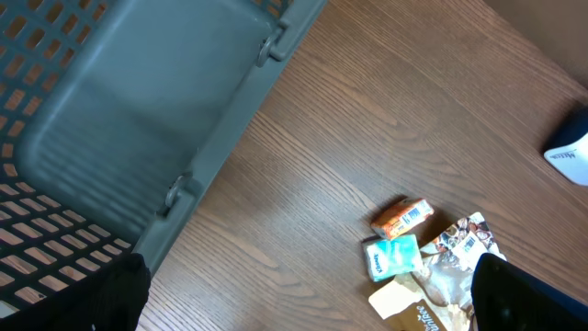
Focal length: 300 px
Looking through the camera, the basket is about 41 cm away.
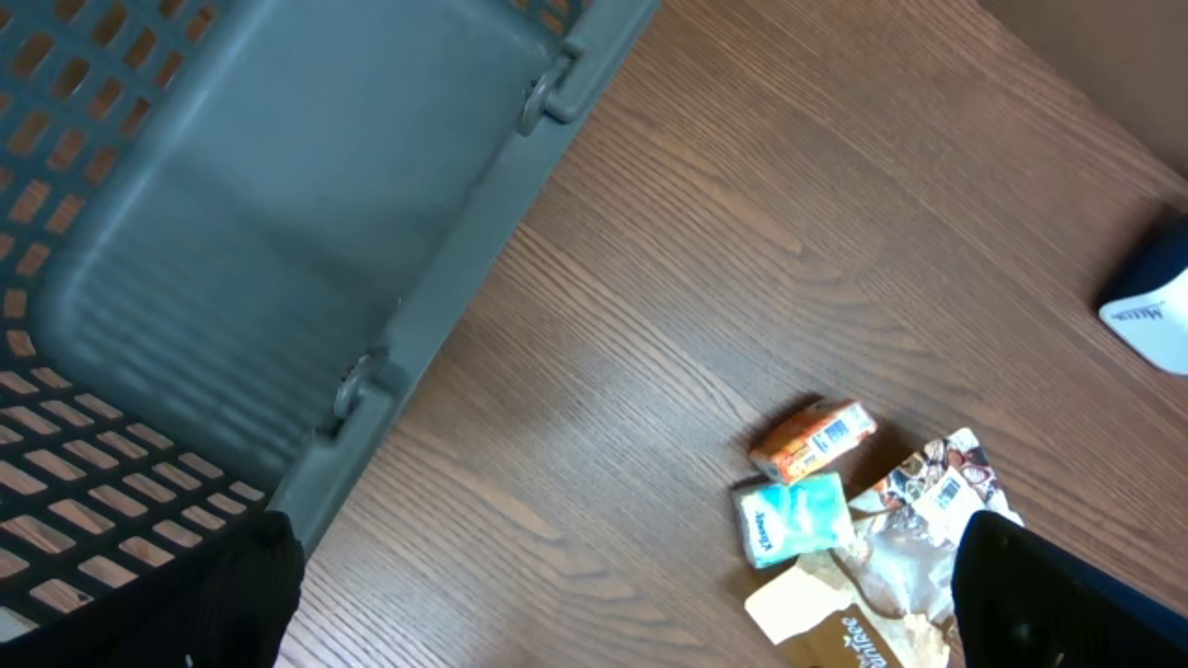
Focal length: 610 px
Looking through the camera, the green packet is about 42 cm away.
